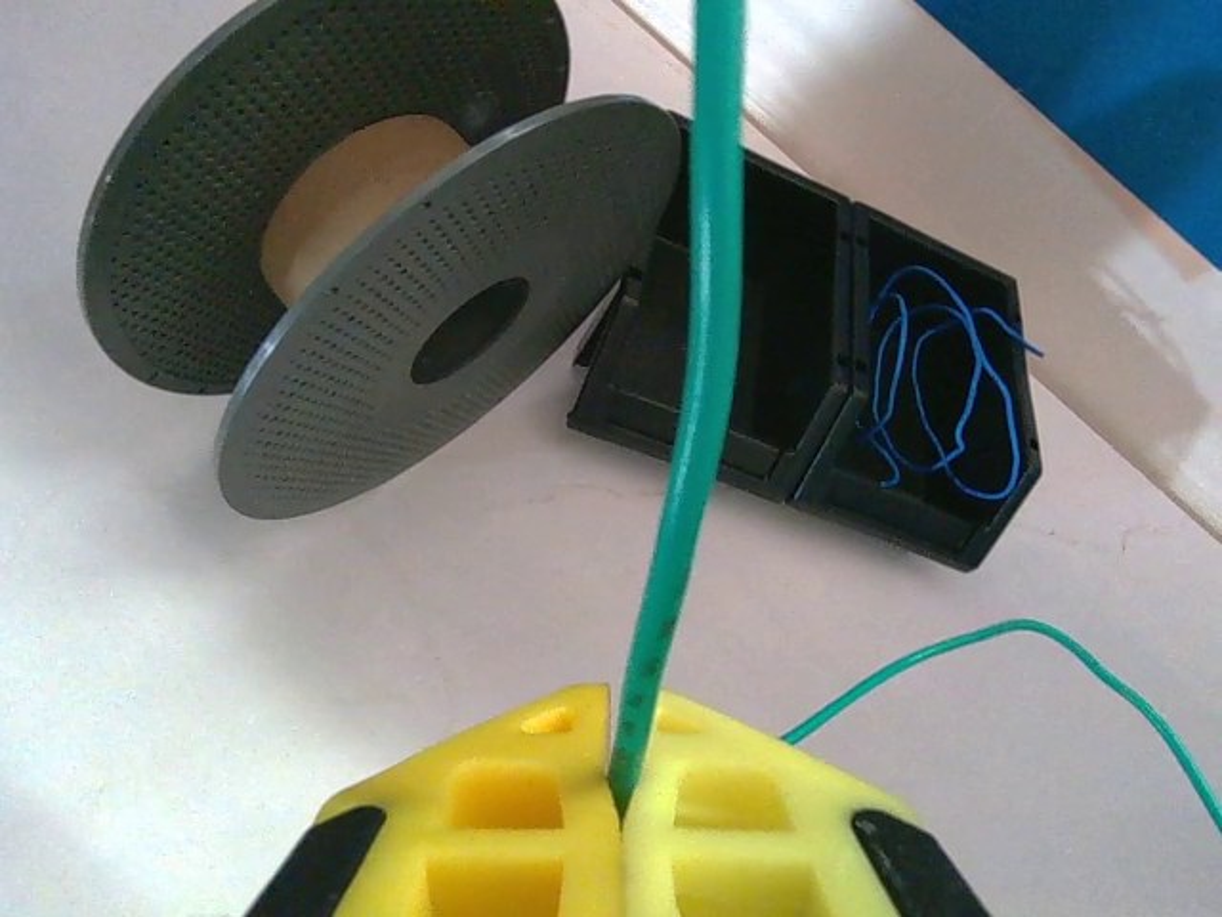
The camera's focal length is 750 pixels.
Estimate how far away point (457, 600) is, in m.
0.330
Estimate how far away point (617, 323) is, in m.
0.340
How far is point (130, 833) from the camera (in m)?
0.254
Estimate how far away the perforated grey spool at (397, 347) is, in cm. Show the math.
Real size ≈ 17.8 cm
Opposite edges: (225, 498), (665, 113)
Apparent size = √((665 - 225)² + (498 - 113)²) = 585 px
Distance from the camera = focal length × real size / apparent size = 750 × 17.8 / 585 = 22.8 cm
